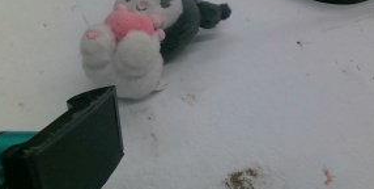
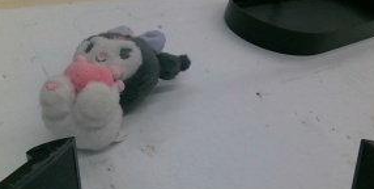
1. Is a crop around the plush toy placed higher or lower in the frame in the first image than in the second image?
higher
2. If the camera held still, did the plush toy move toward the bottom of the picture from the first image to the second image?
yes
